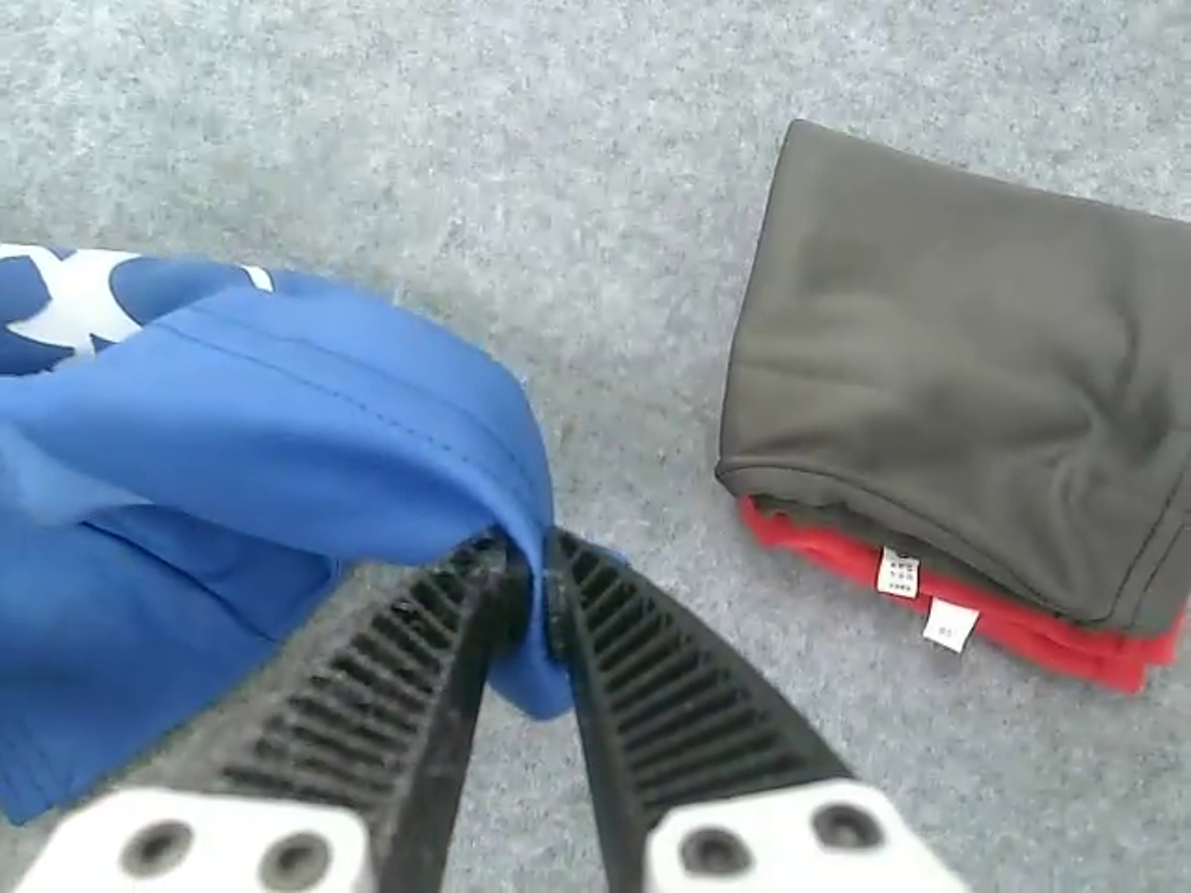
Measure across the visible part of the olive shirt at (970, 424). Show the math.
True size ≈ 13.8 cm
Edges: (933, 567), (1033, 191)
Size in pixels = √((1033 − 933)² + (567 − 191)²) = 389 px
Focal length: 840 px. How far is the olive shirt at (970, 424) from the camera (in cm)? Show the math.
Distance = focal length × true size ÷ size in pixels = 840 × 13.8 ÷ 389 = 29.8 cm
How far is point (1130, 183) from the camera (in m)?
0.347
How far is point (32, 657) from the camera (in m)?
0.244
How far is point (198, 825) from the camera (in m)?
0.074
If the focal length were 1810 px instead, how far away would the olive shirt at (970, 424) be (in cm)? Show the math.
Distance = focal length × true size ÷ size in pixels = 1810 × 13.8 ÷ 389 = 64.2 cm
